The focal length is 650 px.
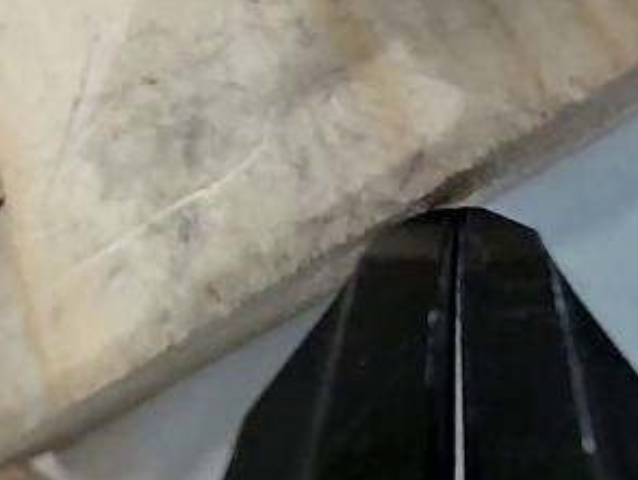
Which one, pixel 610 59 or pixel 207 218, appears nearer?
pixel 610 59

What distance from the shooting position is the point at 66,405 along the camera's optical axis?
0.363 ft

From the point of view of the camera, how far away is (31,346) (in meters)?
0.113

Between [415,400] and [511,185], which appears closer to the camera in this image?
[415,400]

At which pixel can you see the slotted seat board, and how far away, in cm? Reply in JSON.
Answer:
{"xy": [218, 29], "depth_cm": 9.7}

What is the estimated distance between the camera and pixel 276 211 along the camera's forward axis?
0.300ft

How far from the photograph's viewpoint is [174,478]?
13.2 centimetres

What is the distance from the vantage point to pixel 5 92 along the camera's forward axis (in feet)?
0.370

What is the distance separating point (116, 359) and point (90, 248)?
0.017 m

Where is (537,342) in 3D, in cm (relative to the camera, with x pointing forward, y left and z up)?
(6.5, -2.2, -1.1)

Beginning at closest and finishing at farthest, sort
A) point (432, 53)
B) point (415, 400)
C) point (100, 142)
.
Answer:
point (415, 400)
point (432, 53)
point (100, 142)

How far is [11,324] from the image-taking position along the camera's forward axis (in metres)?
0.115

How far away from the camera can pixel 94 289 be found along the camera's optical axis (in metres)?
0.105

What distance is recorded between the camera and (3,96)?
0.370ft

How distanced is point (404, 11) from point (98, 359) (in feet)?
0.218

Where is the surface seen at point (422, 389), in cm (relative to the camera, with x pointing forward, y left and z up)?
(6.2, -1.0, -1.4)
